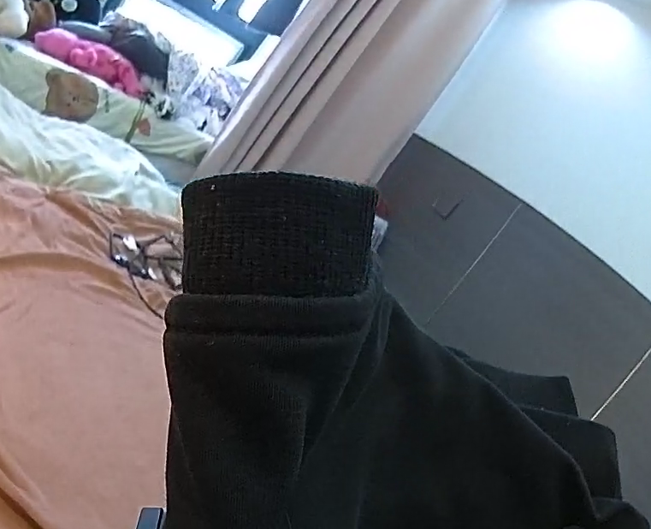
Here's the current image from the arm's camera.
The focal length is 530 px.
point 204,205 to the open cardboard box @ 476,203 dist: Open cardboard box not found.
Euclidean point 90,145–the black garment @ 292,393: 128.6 cm.
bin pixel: Not found.
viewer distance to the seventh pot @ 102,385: No seventh pot in this image.
